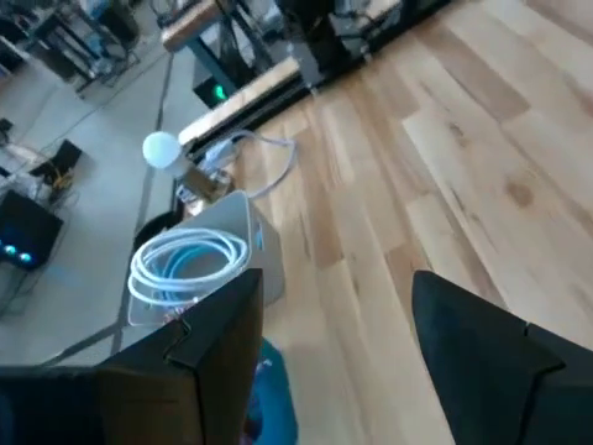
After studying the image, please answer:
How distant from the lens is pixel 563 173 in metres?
0.386

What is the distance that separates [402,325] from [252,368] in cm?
32.5

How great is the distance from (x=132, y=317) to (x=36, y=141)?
5.243 m

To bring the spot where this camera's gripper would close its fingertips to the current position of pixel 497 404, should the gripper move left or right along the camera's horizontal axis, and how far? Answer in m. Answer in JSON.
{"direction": "right", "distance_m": 0.022}

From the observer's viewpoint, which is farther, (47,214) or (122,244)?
(47,214)

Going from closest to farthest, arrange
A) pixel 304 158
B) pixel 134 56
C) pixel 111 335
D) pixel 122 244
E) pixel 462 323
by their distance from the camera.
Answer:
pixel 462 323, pixel 304 158, pixel 111 335, pixel 122 244, pixel 134 56

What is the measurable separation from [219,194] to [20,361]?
2629 millimetres

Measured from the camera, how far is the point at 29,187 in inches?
148.08

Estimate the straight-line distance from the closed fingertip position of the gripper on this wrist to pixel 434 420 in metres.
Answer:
0.285

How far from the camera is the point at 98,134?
4219 millimetres

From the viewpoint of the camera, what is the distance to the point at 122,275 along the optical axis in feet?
7.996

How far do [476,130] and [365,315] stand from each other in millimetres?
260

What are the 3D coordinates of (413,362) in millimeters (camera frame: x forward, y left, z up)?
(367, -108, -130)

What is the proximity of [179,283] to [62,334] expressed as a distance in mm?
2466

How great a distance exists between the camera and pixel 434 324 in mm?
89

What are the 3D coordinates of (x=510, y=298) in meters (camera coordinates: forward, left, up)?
(0.351, -0.191, -0.068)

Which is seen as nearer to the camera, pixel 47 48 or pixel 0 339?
pixel 0 339

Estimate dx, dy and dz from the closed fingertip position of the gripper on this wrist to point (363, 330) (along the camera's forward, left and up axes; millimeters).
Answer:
(305, -58, -92)

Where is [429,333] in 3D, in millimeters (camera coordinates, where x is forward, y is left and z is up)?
(92, -31, -26)

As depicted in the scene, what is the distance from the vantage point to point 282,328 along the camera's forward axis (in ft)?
1.561

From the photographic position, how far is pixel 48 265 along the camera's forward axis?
3154 millimetres

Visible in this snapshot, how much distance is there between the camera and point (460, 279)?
1.268 feet

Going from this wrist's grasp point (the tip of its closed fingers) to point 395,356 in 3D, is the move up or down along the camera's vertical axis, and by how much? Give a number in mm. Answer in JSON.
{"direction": "down", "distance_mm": 109}

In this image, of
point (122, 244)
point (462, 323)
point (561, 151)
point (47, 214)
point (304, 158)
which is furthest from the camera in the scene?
point (47, 214)

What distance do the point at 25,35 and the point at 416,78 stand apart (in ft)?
18.467

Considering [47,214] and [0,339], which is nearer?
[0,339]

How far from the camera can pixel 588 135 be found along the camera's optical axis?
0.394 metres
